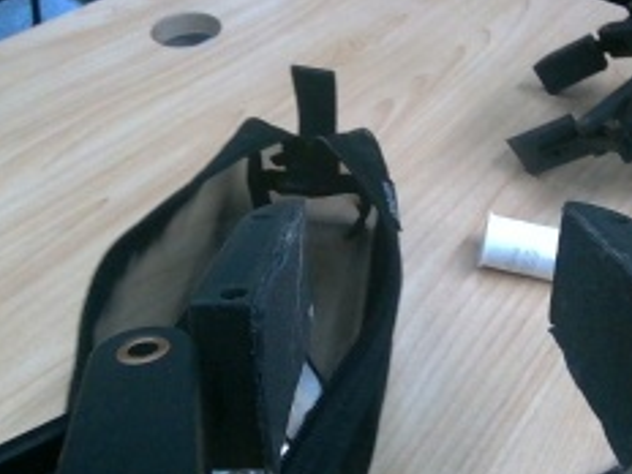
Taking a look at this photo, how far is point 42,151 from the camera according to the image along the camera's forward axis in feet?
1.150

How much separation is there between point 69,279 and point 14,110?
148 millimetres

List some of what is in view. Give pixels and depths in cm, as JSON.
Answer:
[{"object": "white tube", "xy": [518, 241], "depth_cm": 25.9}]

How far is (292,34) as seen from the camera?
1.399 ft

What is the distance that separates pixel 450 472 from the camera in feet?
0.708

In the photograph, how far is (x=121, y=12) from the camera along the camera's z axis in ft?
1.491

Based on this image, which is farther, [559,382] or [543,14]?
[543,14]

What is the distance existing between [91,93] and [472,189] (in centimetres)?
24.4

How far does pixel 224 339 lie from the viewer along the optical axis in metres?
0.075

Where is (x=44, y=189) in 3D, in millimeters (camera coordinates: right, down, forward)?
(-142, -25, 329)

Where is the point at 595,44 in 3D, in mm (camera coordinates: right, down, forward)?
(169, -116, 339)

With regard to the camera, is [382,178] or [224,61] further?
[224,61]

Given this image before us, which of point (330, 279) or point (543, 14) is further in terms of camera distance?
point (543, 14)

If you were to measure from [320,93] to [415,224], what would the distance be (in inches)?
3.43

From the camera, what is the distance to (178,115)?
14.49 inches

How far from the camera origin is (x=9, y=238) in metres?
0.306

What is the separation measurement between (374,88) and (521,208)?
0.131m

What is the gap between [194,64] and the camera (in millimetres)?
405
